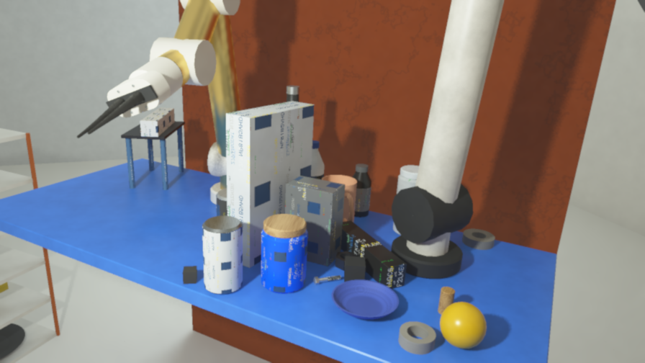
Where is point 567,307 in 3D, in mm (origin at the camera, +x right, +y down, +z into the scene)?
(1176, 606, 2278)

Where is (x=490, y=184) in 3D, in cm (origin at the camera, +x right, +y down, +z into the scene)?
(44.5, 0.9, 125.7)

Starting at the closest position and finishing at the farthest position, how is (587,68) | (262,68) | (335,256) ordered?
(335,256) → (587,68) → (262,68)

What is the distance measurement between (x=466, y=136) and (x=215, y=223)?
0.456 metres

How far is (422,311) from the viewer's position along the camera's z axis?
795 mm

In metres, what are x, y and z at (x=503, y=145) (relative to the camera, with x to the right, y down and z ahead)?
(0.464, -0.093, 1.216)

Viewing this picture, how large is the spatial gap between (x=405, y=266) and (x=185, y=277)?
0.391 metres

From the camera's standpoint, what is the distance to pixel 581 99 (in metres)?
1.109

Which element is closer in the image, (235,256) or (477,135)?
(235,256)

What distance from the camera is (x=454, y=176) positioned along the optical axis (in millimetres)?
856

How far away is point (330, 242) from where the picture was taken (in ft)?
2.972

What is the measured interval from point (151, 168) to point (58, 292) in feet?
3.849

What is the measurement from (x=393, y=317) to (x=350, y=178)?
40.9 centimetres

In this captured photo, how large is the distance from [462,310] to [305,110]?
0.481 metres

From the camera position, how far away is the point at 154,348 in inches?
72.90

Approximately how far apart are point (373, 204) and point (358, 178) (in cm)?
30.9

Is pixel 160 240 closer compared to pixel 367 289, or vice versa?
pixel 367 289

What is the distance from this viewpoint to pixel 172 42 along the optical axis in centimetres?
91.2

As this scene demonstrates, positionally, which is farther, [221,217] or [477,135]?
[477,135]

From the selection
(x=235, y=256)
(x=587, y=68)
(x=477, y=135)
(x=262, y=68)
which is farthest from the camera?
(x=262, y=68)

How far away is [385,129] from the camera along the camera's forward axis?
1350 mm

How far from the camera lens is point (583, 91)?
110.3cm

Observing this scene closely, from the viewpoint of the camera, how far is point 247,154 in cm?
83.1
